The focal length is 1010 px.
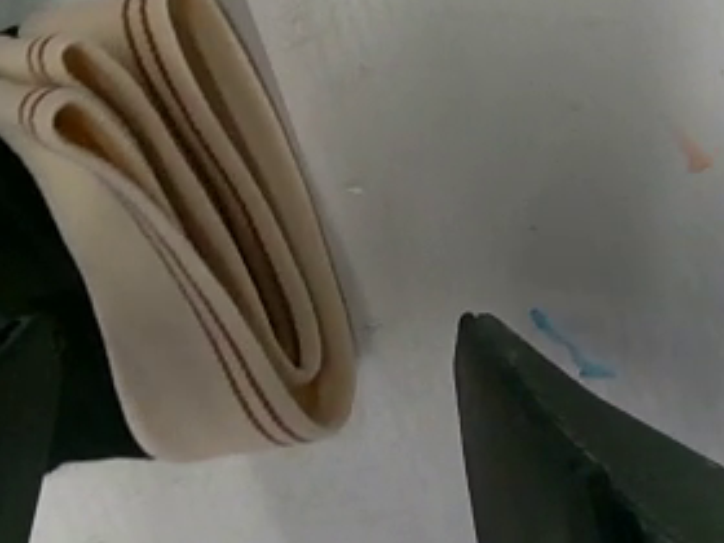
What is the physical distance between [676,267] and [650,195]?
1.2cm

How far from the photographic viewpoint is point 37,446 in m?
0.134

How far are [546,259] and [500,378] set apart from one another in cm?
4.8

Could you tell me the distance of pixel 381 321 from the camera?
0.570ft

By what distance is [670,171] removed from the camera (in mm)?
152

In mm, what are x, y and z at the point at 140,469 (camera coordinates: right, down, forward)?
(-43, 38, 198)

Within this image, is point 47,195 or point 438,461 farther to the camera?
point 438,461

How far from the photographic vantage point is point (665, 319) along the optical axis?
0.161m

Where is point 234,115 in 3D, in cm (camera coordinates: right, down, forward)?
(-2.0, -2.5, 15.6)

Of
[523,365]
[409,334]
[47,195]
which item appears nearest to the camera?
[523,365]

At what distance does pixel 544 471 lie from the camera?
9.9cm

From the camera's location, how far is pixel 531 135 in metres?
0.156

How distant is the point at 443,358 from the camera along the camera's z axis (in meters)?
0.173

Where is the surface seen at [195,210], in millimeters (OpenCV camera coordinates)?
(-25, -9, 149)

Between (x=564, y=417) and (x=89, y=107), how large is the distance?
0.258 ft

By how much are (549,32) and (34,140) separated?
0.078 m

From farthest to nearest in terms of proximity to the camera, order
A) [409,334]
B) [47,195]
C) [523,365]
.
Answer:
[409,334] → [47,195] → [523,365]

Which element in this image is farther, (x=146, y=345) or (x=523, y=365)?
(x=146, y=345)

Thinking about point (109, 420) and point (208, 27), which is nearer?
point (208, 27)

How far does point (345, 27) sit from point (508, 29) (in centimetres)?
2.6

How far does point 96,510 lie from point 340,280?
7.4 cm

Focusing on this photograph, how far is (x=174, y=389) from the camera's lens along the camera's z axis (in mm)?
157

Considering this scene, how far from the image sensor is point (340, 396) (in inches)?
6.56
